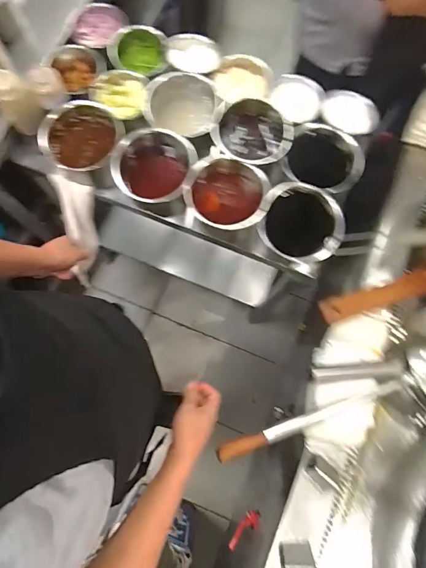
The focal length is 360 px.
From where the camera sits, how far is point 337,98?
0.79 meters

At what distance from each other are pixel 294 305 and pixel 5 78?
117.5 centimetres

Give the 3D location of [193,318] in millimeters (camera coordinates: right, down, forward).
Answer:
(-83, 147, 1560)

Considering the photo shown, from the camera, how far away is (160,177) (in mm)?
809

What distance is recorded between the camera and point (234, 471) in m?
1.22

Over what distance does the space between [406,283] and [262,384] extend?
2.999 feet

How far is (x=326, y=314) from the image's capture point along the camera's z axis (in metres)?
0.58

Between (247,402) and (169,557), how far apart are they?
21.71 inches

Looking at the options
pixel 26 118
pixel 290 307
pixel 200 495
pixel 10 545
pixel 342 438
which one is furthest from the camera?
pixel 290 307

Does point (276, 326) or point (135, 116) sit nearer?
point (135, 116)

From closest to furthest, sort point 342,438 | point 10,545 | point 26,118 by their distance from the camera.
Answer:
point 10,545 < point 342,438 < point 26,118

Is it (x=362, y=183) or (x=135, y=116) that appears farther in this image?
(x=362, y=183)

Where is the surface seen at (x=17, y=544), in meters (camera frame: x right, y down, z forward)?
(-0.123, 0.164, 0.227)

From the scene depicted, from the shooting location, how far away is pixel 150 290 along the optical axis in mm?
1546

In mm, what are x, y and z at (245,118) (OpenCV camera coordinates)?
(71, -366, 797)

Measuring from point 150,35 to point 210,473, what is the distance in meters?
1.29

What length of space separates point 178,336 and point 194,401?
0.96m

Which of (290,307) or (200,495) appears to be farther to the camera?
(290,307)

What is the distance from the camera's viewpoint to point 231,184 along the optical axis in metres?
0.77

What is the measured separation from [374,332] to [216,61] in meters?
0.67

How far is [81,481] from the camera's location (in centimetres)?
31.0

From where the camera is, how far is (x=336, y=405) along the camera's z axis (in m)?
0.66

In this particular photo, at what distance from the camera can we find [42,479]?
0.829 feet
